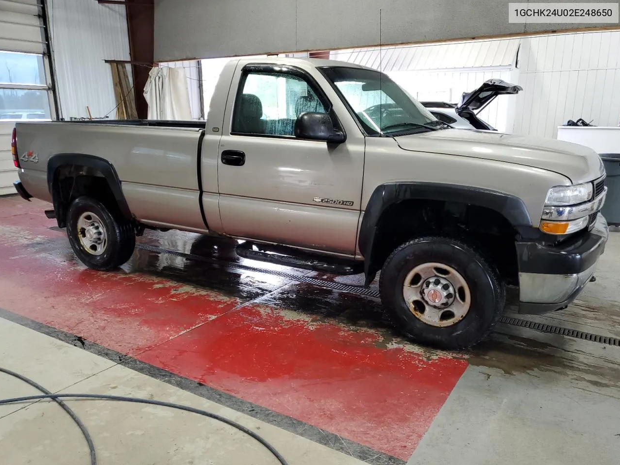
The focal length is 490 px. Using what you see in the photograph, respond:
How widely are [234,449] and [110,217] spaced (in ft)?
10.2

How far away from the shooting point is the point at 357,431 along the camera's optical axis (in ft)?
8.34

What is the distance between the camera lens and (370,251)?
341 cm

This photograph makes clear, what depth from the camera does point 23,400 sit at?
2.79 meters

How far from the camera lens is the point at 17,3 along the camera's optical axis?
33.4 feet

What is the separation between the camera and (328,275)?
5.07 m

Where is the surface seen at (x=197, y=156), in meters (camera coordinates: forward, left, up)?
(4.03, 0.93, 0.63)

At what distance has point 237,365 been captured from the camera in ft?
10.5

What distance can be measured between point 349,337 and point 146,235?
13.8ft

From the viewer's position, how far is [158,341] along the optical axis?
3.54 meters

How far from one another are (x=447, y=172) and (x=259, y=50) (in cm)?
784

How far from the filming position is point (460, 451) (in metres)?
2.38

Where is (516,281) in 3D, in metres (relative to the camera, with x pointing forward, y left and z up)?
(3.47, -1.46, -0.35)

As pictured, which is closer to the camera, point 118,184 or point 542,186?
point 542,186

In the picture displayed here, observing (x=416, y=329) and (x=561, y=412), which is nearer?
(x=561, y=412)

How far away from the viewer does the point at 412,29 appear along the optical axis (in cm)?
811

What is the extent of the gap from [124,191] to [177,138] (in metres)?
0.84

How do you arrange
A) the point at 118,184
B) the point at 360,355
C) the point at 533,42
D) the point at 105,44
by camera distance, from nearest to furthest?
the point at 360,355, the point at 118,184, the point at 105,44, the point at 533,42

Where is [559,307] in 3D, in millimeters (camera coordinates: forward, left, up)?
(3070, -1565, -471)

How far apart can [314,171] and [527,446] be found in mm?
2141

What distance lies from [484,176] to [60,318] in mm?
3389

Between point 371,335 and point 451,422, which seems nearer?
point 451,422

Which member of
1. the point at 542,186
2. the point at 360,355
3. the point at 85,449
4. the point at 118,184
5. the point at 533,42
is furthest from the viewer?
the point at 533,42
